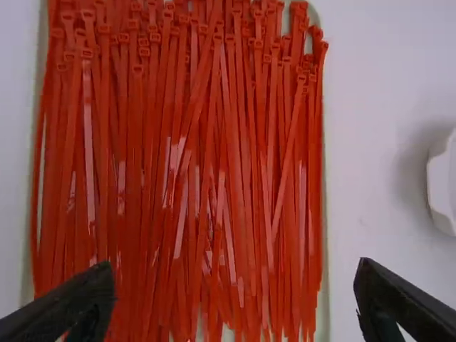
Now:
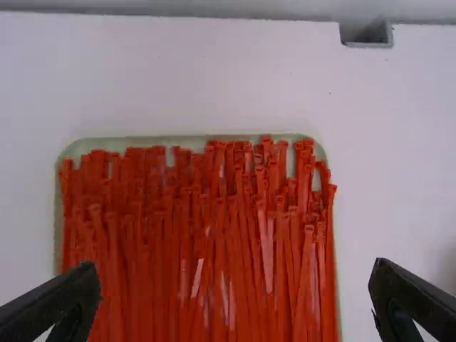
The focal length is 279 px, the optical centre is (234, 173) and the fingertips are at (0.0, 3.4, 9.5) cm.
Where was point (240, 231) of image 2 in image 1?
[236, 70]
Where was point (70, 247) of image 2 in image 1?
[55, 62]
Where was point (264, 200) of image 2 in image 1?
[261, 45]
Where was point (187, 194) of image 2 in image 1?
[185, 24]
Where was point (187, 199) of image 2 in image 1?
[186, 29]
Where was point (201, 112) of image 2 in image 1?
out of view
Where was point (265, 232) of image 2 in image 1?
[260, 75]
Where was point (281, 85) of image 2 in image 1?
out of view
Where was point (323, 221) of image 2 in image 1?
[314, 74]
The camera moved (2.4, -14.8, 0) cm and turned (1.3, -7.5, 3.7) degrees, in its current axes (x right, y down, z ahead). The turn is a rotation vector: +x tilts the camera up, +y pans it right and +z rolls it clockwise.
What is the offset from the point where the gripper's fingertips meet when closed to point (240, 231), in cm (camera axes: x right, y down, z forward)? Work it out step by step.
Match in image 1: (236, 70)
Lens distortion: small
With the camera's turn undone = (236, 70) rotated by (-1.3, 7.5, -3.7) degrees = (266, 75)
Parallax in y = 75 - 231 = -156 px
Pixels from centre = 75 - 173 = -98 px
Depth = (focal length × move down - pixels from centre × move ahead) / parallax = (279 × (-14.8) - (-98) × 0) / (-156) = (-4129.2 - 0) / (-156) = -4129.2 / (-156) = 26.5 cm
Right of the camera = (x - centre x) × depth / focal length = (240 - 234) × 26.5 / 279 = 0.6 cm
Down from the camera = (y - centre y) × depth / focal length = (231 - 173) × 26.5 / 279 = 5.5 cm
Offset = (right, down, depth) - fingertips = (0.6, 5.5, 26.5) - (0.0, 3.4, 9.5) = (0.6, 2.1, 17.0) cm
Between the fingers? no
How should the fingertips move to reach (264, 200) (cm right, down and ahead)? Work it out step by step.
Match in image 1: (261, 45)
Lens distortion: small
With the camera's turn undone = (261, 45) rotated by (-1.3, 7.5, -3.7) degrees = (290, 48)
Parallax in y = 48 - 200 = -152 px
Pixels from centre = 48 - 173 = -125 px
Depth = (focal length × move down - pixels from centre × move ahead) / parallax = (279 × (-14.8) - (-125) × 0) / (-152) = (-4129.2 - 0) / (-152) = -4129.2 / (-152) = 27.2 cm
Right of the camera = (x - centre x) × depth / focal length = (264 - 234) × 27.2 / 279 = 2.9 cm
Down from the camera = (y - centre y) × depth / focal length = (200 - 173) × 27.2 / 279 = 2.6 cm
Offset = (right, down, depth) - fingertips = (2.9, 2.6, 27.2) - (0.0, 3.4, 9.5) = (2.9, -0.8, 17.7) cm
Between the fingers? no
